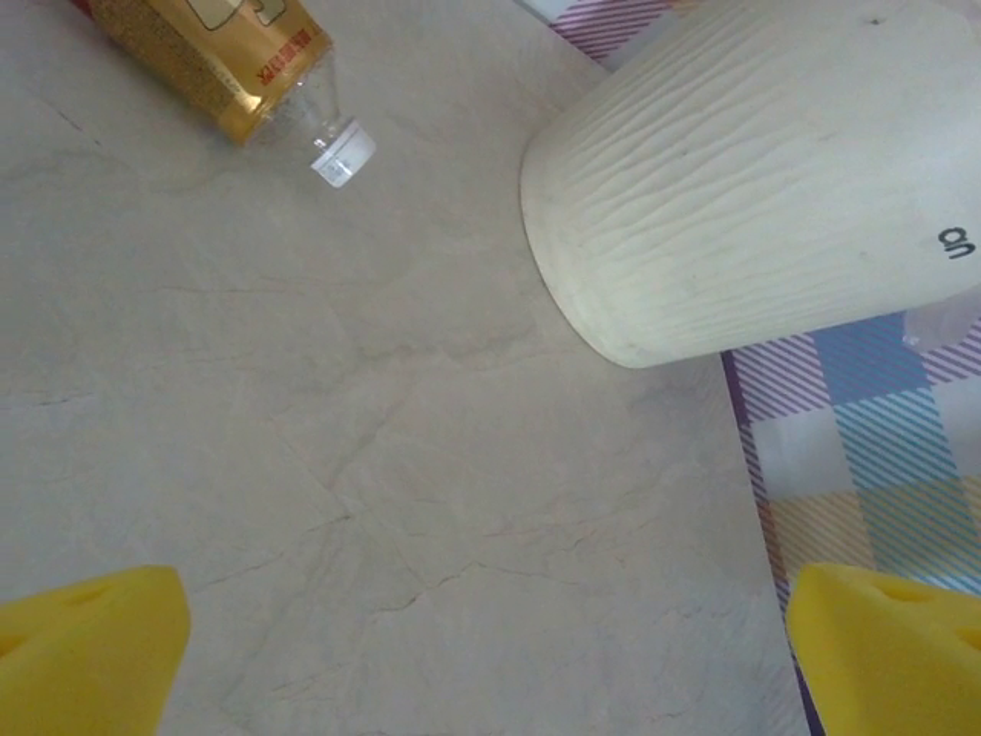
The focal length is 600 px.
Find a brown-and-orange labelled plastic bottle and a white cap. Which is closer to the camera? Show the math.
Brown-and-orange labelled plastic bottle: pixel (250, 62), depth ≈ 24.1 cm
White cap: pixel (353, 149), depth ≈ 28.2 cm
Comparison: 24.1 < 28.2
Closer to the camera: brown-and-orange labelled plastic bottle
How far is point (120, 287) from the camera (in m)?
0.235
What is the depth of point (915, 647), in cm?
6.8
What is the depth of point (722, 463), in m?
0.576
